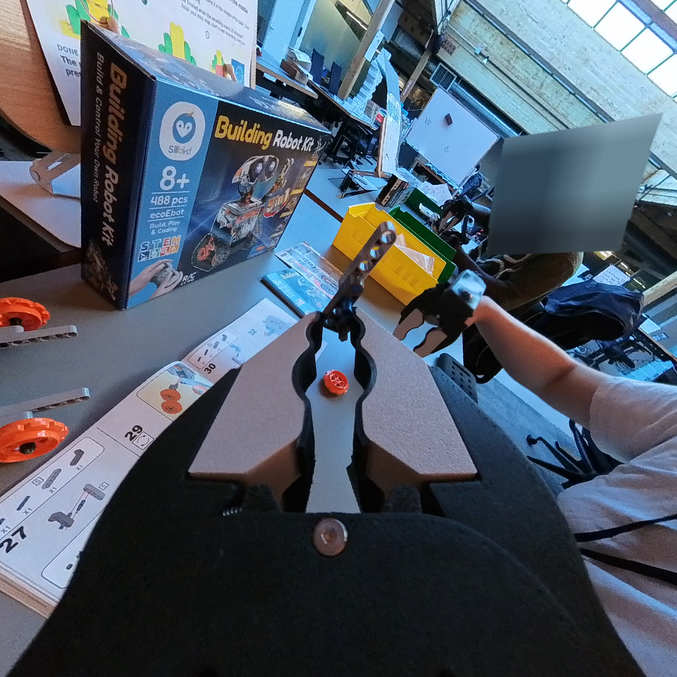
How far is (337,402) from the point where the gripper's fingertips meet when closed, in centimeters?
26.4

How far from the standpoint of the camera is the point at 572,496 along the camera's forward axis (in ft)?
1.357

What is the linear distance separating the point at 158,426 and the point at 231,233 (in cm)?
25.8

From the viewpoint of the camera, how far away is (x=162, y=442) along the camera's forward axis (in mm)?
71

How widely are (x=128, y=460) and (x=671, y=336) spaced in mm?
7580

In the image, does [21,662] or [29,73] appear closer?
[21,662]

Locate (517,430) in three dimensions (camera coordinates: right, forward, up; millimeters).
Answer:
(1361, 2156, -697)

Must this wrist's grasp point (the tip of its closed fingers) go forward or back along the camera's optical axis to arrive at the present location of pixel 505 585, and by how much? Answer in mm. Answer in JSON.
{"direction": "back", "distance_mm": 108}

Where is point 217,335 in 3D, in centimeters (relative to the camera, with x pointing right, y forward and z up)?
(-15.0, 35.1, 0.4)

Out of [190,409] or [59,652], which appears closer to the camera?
[59,652]

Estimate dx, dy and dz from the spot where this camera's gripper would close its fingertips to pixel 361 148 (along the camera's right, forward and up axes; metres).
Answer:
(0.348, 4.057, 2.795)

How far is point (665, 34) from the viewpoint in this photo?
4.206 meters

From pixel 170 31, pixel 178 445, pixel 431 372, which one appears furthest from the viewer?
pixel 170 31

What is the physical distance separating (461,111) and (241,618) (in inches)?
171.18

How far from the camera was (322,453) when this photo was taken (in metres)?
0.331

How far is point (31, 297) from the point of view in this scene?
0.893 feet

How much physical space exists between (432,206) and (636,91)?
5.661m

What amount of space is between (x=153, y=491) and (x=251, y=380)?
0.037m

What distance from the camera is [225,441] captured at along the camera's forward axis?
2.81 inches

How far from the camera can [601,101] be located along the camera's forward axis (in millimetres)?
4516

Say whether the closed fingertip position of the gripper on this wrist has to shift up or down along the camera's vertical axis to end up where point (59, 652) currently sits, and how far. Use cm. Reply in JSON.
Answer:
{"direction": "down", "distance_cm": 6.0}

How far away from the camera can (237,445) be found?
70 millimetres

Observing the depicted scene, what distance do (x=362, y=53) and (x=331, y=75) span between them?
0.911 meters

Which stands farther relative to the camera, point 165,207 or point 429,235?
point 429,235

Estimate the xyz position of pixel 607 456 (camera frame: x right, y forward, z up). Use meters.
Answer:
(1.467, 1.548, -0.641)

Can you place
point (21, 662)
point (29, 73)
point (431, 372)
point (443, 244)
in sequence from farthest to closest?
1. point (443, 244)
2. point (29, 73)
3. point (431, 372)
4. point (21, 662)

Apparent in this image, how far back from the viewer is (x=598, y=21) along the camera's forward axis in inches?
177.57
